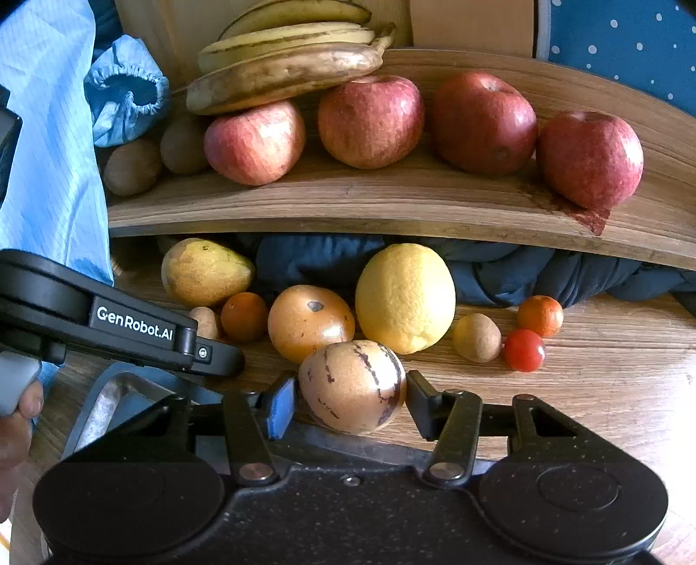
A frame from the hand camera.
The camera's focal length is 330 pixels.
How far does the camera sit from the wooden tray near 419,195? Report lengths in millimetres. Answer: Roughly 178 mm.
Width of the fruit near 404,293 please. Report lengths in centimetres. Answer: Close to 5.5 cm.
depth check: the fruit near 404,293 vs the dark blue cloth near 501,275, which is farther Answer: the dark blue cloth
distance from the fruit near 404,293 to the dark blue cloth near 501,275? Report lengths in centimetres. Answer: It's about 7.5 cm.
